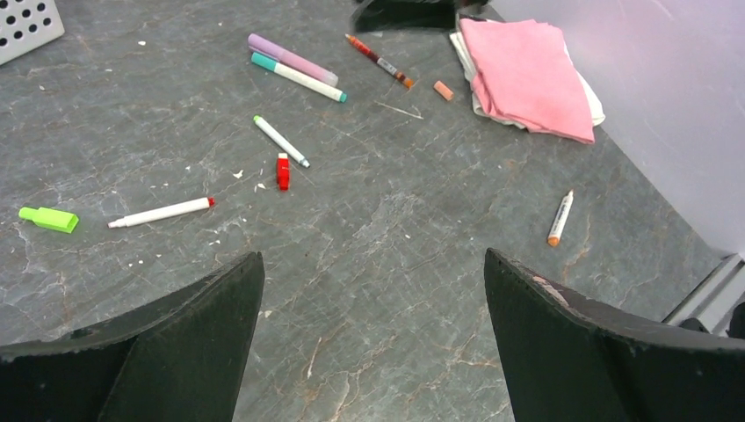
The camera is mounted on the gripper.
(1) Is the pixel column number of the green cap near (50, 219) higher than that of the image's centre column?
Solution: no
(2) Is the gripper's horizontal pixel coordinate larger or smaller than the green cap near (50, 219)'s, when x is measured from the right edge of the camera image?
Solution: smaller
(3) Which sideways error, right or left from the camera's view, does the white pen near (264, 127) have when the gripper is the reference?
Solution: left
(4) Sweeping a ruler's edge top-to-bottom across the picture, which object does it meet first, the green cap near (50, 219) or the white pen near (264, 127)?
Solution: the white pen
